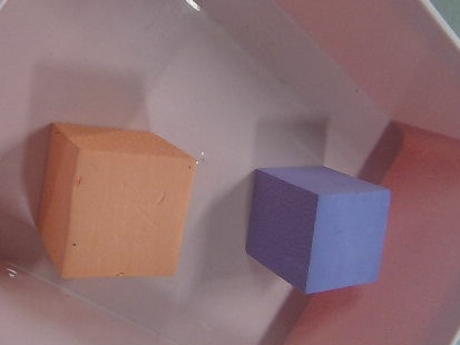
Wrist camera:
**Question:** In the picture, would the small purple foam cube near (319,218) be moved right or left to get to the apparently orange block near (118,184)?
**Answer:** left

**Question:** Is the apparently orange block near (118,184) small enough across to fit between gripper fingers set to 10 cm?
**Answer:** yes

**Question:** In the robot's view, is the small purple foam cube near (319,218) narrower than 15 cm?
**Answer:** yes

